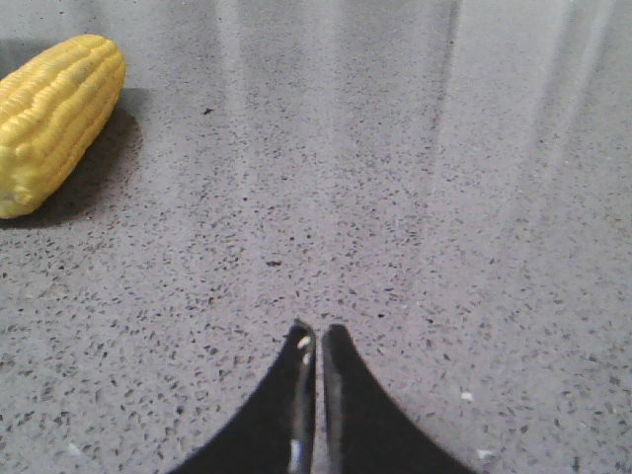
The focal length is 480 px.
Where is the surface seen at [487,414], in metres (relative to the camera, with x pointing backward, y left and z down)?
(-0.151, -0.052, 0.058)

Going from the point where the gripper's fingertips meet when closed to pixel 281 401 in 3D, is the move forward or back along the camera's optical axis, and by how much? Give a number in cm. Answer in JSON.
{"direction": "back", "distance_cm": 3.8}

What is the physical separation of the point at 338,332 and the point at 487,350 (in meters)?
0.09

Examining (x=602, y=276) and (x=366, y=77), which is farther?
(x=366, y=77)

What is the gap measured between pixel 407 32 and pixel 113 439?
0.45 metres

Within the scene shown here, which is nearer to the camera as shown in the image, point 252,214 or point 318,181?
point 252,214

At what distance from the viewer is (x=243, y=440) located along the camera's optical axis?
6.8cm

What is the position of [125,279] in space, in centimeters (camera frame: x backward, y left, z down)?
(-19.6, 7.8, 2.2)

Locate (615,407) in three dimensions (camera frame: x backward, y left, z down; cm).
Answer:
(-15.4, -9.3, 5.7)

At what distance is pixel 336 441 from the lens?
2.71 inches

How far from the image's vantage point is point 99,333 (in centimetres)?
17.4

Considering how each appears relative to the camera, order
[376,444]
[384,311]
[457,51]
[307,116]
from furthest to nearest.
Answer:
[457,51] → [307,116] → [384,311] → [376,444]

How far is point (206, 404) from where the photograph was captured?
0.500ft

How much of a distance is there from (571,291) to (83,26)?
19.38 inches

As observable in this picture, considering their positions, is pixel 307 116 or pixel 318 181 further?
pixel 307 116

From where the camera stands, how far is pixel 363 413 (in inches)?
2.98

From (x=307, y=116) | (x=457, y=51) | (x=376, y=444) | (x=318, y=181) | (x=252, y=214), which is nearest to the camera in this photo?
(x=376, y=444)

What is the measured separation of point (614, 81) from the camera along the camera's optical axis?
0.38 metres

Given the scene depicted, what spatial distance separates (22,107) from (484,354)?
216 mm

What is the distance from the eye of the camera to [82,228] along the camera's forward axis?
0.22 m

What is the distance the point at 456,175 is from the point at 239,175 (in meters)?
0.12

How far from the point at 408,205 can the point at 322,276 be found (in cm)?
6.7

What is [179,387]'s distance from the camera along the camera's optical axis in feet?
0.52

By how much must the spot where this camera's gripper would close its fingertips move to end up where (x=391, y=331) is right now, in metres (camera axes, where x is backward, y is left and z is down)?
(-0.059, -0.025, 0.006)

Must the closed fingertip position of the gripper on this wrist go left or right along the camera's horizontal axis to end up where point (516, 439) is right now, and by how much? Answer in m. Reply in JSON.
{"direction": "right", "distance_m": 0.058}

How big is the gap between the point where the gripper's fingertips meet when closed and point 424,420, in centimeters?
5.2

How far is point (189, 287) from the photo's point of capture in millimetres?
193
